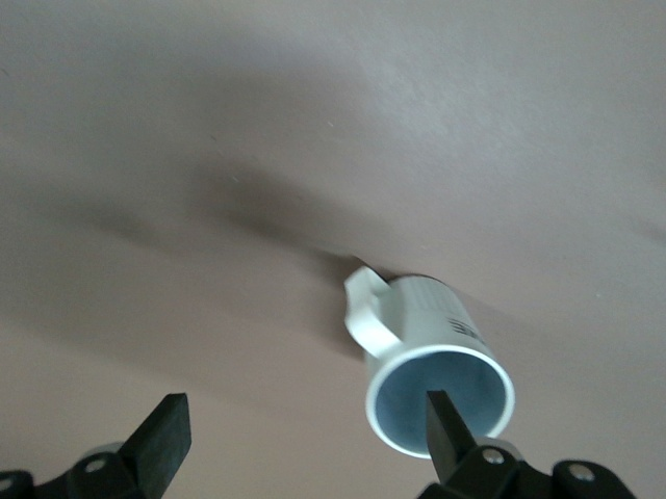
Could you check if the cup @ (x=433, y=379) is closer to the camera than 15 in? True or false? True
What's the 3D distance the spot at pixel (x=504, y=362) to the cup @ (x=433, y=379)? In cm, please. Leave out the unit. 7.2
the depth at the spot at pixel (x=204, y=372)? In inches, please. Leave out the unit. 13.1
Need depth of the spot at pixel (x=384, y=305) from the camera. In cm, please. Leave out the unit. 27.2
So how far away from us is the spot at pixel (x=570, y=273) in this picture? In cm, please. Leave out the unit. 29.3
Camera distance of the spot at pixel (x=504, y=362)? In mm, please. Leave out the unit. 324
